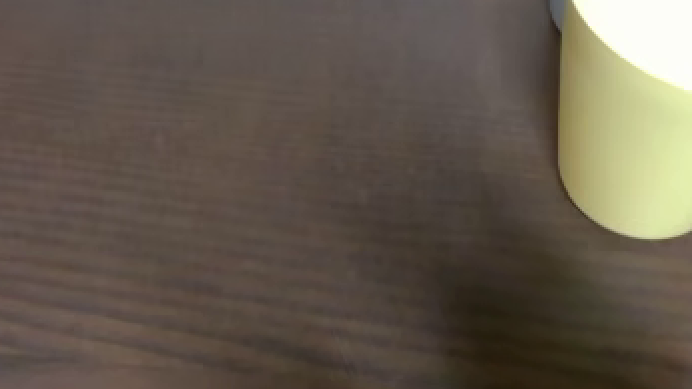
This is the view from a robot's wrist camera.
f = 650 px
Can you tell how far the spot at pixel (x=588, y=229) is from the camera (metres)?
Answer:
0.208 metres, roughly.
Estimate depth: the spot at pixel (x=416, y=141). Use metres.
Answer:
I'd estimate 0.237 metres.
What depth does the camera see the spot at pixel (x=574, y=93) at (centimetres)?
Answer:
17.2 centimetres from the camera.
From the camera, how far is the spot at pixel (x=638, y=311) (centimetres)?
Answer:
About 19.0 centimetres from the camera.
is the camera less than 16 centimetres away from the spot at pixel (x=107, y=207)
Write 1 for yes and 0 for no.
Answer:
0
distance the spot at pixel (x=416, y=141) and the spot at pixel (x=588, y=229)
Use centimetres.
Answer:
I get 6.9 centimetres.
